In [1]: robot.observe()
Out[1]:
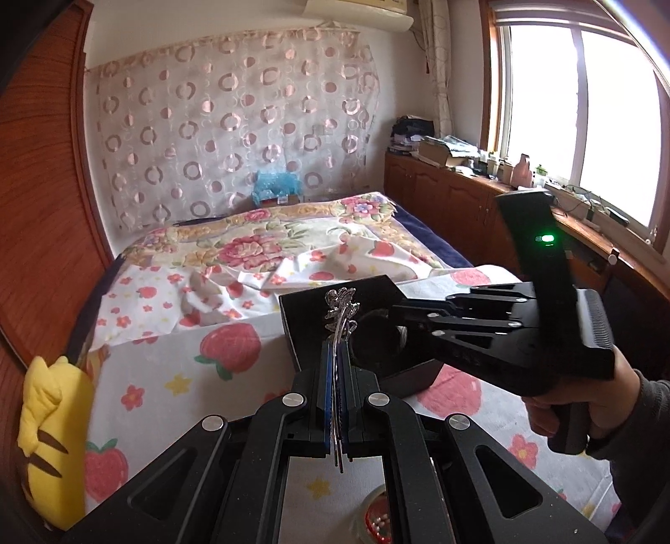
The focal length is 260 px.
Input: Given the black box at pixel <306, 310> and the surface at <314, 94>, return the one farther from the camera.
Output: surface at <314, 94>
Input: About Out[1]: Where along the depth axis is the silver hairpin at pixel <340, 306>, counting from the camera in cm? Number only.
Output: 14.6
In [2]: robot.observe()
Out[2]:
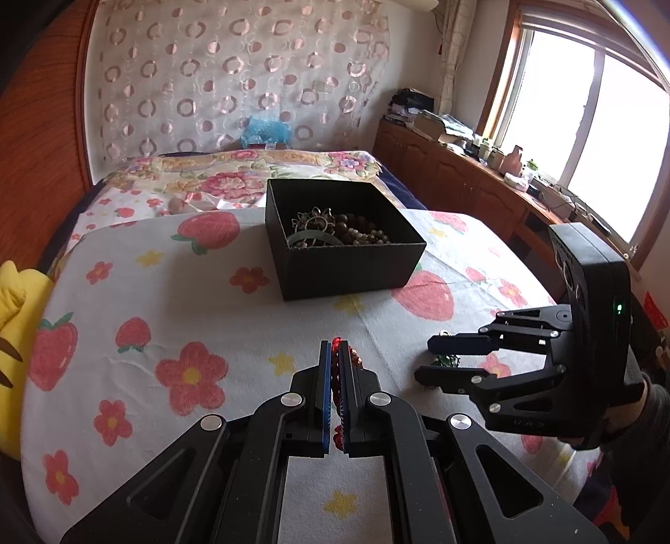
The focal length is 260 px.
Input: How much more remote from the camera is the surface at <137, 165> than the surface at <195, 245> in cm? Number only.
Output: 63.1
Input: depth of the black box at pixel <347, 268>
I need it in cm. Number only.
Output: 20.7
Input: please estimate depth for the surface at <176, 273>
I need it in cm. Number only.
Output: 21.1
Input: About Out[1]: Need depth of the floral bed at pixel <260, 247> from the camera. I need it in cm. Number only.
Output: 103.8
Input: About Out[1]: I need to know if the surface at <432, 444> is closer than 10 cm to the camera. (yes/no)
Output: Yes.
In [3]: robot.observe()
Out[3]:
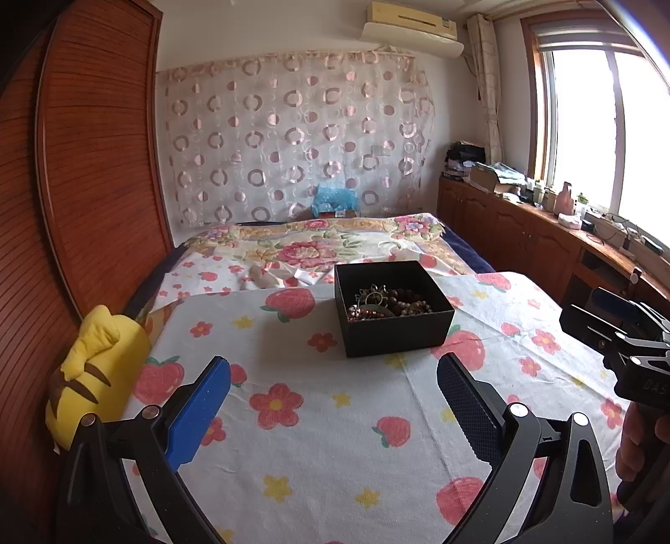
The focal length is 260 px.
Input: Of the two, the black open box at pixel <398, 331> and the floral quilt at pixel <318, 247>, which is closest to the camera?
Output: black open box
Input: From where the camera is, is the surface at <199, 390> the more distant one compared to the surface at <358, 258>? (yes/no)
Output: No.
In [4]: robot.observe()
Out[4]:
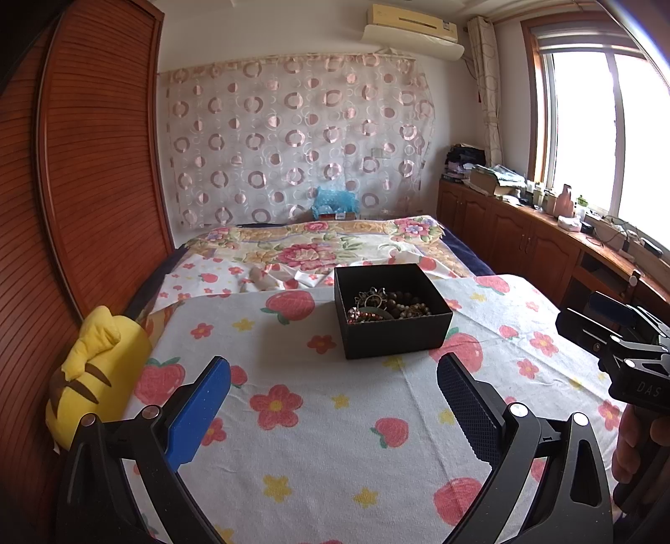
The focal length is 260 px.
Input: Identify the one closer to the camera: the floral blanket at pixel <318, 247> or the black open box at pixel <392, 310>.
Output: black open box
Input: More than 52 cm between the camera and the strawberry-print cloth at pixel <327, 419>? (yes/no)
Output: No.
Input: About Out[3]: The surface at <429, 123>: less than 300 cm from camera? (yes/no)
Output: Yes.
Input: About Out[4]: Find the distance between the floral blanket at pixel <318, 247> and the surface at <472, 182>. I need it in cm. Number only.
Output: 137.0
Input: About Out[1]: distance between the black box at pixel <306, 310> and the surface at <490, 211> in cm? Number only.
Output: 141.0
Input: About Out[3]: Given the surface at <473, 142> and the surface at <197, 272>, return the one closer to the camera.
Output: surface at <197, 272>
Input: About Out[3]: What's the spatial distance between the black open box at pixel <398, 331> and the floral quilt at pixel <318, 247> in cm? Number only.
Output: 99.1
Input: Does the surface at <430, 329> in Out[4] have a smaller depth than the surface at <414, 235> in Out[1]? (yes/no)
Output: Yes.
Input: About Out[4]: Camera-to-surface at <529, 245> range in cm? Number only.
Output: 120.2
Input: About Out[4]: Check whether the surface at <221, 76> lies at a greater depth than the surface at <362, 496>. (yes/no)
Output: Yes.
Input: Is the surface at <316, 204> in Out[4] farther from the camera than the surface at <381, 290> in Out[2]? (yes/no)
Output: Yes.
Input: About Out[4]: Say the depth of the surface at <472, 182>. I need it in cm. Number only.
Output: 167.8
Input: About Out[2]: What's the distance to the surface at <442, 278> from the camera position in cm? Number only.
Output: 28.4
